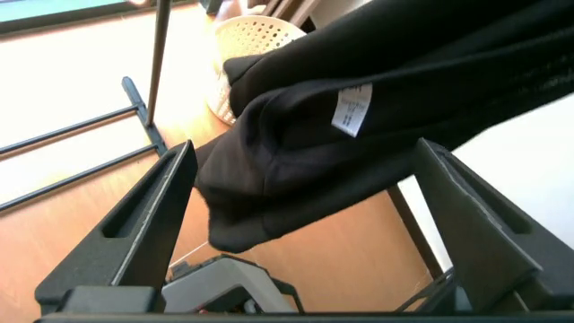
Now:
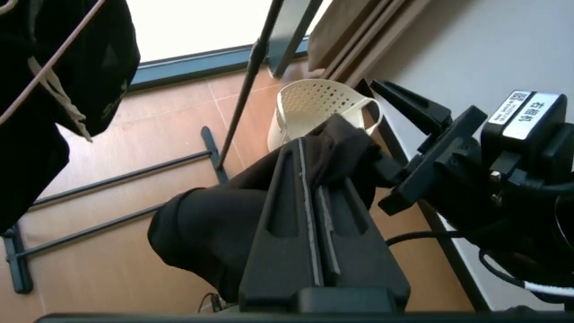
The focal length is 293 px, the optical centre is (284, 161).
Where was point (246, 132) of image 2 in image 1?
[178, 82]
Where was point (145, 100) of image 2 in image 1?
[38, 42]
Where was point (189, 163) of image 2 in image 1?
[111, 122]
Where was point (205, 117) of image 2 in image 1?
[125, 64]
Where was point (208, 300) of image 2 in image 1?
hidden
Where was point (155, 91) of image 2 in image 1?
[51, 31]
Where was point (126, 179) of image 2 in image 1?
[27, 147]
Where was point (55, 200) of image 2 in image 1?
out of view
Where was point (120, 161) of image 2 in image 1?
[14, 123]
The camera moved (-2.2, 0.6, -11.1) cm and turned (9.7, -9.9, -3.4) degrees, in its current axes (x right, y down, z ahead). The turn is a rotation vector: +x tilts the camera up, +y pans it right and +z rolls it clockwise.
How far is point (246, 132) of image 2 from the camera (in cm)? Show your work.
Match in image 1: (178, 82)
Lens distortion: small
With the camera's turn undone = (178, 82) rotated by (-9.7, 9.9, 3.4) degrees = (238, 131)
Disparity in x = 238 - 246 = -8 px, too small to triangulate
Depth by eye: about 143.6 cm
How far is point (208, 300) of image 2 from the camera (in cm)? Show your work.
Match in image 1: hidden, so can't triangulate
Depth by eye: about 110.6 cm
